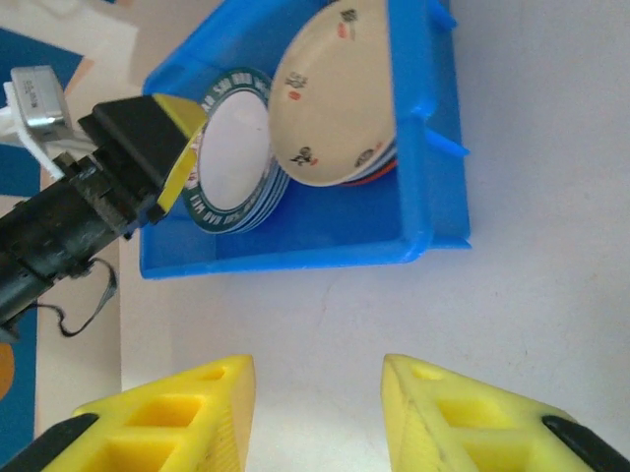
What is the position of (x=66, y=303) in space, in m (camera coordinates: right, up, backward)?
(-0.466, -0.127, -0.724)

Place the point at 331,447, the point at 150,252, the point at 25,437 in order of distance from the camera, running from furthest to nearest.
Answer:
1. the point at 25,437
2. the point at 150,252
3. the point at 331,447

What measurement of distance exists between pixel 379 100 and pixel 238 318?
0.983ft

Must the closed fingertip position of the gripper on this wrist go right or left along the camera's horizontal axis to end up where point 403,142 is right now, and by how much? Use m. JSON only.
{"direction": "right", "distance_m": 0.046}

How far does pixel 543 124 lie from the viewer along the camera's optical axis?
243 mm

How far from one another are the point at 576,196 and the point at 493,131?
6.9 cm

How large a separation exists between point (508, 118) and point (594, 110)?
48mm

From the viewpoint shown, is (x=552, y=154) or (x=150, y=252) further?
(x=150, y=252)

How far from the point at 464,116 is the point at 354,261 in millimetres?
146

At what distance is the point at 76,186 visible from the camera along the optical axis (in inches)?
9.40

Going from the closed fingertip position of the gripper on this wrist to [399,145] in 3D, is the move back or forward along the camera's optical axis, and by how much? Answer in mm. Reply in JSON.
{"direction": "forward", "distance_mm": 113}

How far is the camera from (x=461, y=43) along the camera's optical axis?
0.285m

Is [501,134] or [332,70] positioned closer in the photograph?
[501,134]

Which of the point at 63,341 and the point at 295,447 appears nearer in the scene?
the point at 295,447

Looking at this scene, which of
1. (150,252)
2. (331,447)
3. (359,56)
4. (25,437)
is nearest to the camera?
(359,56)

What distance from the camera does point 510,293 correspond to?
0.252 meters

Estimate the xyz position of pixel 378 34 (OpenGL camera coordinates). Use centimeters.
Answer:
(5.1, 15.6, -29.7)

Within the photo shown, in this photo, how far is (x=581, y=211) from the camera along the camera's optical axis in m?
0.226

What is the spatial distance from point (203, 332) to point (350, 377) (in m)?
0.257

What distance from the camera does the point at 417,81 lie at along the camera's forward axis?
20.2 centimetres

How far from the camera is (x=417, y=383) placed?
7.5cm

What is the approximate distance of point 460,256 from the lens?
277 mm

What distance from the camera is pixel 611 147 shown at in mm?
218

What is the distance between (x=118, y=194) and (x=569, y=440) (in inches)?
10.02

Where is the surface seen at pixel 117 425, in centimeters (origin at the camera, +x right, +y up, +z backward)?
(-3.1, -3.0, -6.1)

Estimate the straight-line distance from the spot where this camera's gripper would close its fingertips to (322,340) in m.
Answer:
0.281

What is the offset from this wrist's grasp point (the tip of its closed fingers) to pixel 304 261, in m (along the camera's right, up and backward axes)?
(-0.007, 0.018, -0.156)
